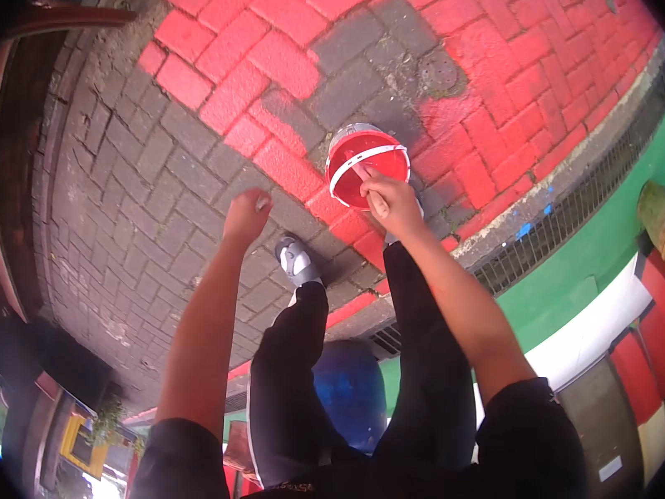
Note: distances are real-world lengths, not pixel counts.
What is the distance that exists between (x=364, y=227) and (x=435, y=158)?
317 mm

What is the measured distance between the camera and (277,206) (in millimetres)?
767

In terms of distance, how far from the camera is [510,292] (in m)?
1.037

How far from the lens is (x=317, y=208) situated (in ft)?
2.537

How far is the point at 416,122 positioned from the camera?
0.615m

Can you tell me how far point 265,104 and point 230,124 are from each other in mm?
111

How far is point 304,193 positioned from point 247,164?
0.192m

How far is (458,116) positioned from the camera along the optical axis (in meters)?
0.603

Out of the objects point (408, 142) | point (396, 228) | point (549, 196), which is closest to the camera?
point (396, 228)

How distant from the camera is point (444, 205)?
77.4 centimetres

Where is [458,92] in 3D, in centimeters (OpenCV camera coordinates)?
(36.1, -45.0, 57.0)

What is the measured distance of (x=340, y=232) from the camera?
32.85 inches

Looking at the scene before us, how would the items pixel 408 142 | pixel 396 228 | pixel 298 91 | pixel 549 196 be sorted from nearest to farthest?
pixel 396 228 < pixel 298 91 < pixel 408 142 < pixel 549 196

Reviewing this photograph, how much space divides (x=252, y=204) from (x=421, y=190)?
514 millimetres

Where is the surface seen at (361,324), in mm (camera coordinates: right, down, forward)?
(131, 339, 1112)

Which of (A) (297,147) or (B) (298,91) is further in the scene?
(A) (297,147)

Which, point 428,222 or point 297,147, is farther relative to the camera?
point 428,222

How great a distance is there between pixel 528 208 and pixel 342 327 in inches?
37.38

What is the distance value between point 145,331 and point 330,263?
127.7cm

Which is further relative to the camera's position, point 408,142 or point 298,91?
point 408,142

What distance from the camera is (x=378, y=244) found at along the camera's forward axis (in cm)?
86.9

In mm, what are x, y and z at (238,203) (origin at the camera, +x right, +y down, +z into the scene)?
(-171, -84, 439)

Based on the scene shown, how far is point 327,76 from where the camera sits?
53.6 cm
